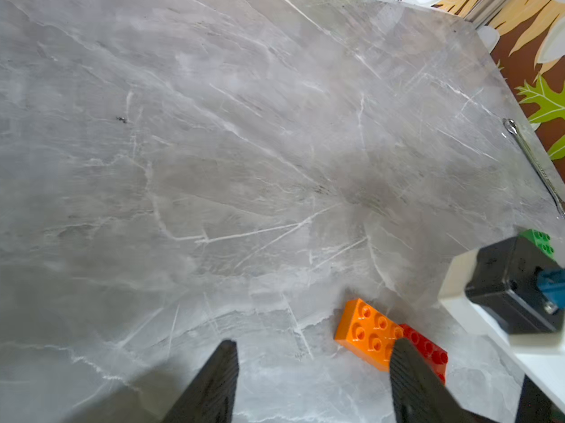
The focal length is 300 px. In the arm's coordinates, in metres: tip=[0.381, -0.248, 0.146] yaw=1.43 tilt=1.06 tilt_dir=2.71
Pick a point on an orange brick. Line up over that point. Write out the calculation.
Orange brick: at (368, 334)
Spot straight below the gripper: (223, 363)
Offset right in the image: about 0.103 m
Offset up in the image: about 0.019 m
Image right, in the arm's axes = (cos(yaw), sin(yaw)) = (cos(1.43), sin(1.43)) = (0.140, 0.990)
Image up, in the arm's axes = (-sin(yaw), cos(yaw)) = (-0.990, 0.140)
Move = offset right * image right + offset up * image up = 0.103 * (0.140, 0.990) + 0.019 * (-0.990, 0.140) = (-0.004, 0.105) m
Goal = tip + move = (0.381, -0.248) + (-0.004, 0.105) = (0.377, -0.143) m
Distance to move = sqrt((-0.004)^2 + 0.105^2) = 0.105 m
Lined up already (within 0.02 m)? 0.105 >= 0.02, so no
